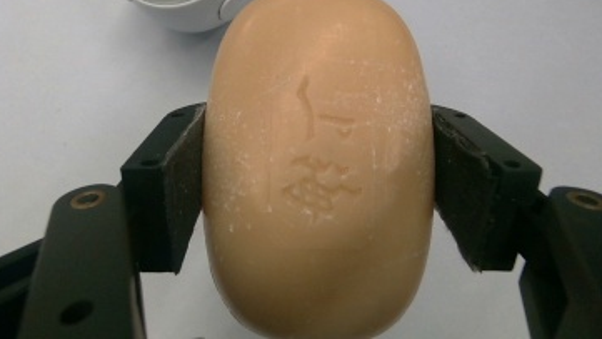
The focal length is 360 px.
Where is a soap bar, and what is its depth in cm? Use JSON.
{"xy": [319, 151], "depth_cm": 7.4}
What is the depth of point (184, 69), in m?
0.223
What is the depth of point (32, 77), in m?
0.224
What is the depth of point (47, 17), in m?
0.236
